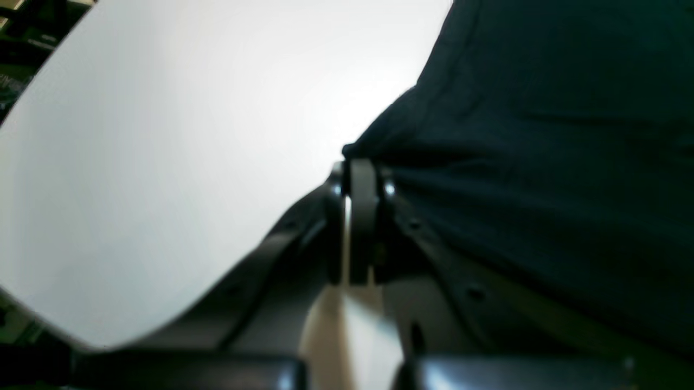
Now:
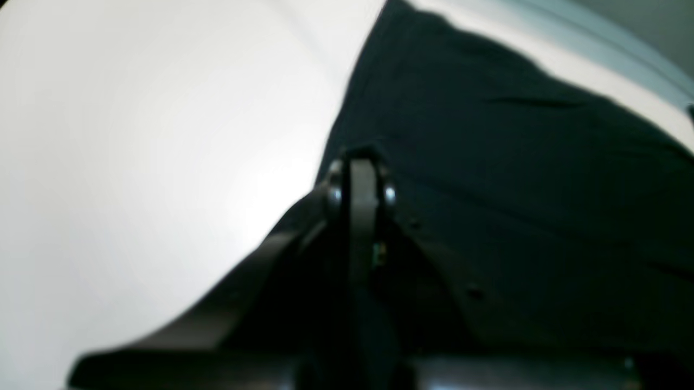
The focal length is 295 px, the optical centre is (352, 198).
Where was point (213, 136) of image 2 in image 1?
out of view
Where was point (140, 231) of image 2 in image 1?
out of view
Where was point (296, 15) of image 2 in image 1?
out of view
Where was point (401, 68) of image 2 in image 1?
out of view
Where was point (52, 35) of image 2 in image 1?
out of view
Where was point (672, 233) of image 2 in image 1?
out of view
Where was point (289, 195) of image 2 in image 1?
out of view
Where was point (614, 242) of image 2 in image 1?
out of view
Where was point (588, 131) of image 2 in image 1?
out of view
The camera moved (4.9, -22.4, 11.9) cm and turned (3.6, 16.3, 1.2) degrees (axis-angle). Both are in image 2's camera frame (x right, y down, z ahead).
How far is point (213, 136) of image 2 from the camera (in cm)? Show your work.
Match in image 1: out of view, so can't triangulate
Depth ≈ 20.6 cm
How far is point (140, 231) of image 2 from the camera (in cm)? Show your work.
Match in image 1: out of view, so can't triangulate
Depth ≈ 16.8 cm
